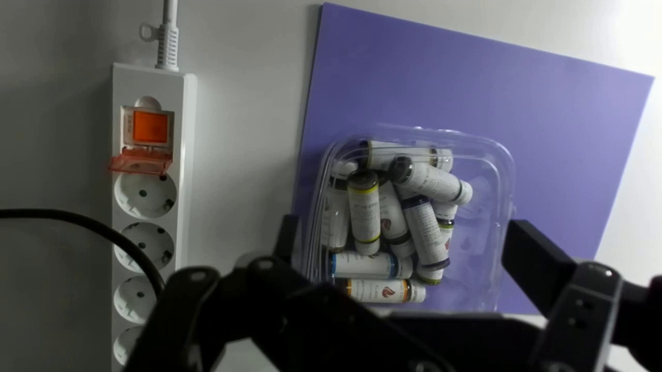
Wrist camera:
what depth is the bowl at pixel <467, 279> at
A. 31 inches
B. 15 inches
B
Of the two, the spot at <562, 96> and the spot at <80, 81>, which is closest to the camera?
A. the spot at <562, 96>
B. the spot at <80, 81>
B
Is the spot at <457, 192> nearer the camera than the white power strip at pixel <183, 154>, or is it the reverse?
A. the spot at <457, 192>
B. the white power strip at pixel <183, 154>
B
Next, the distance between the bowl at pixel <467, 279> and the white power strip at pixel <183, 154>.
A. 5 inches
B. 11 inches
B
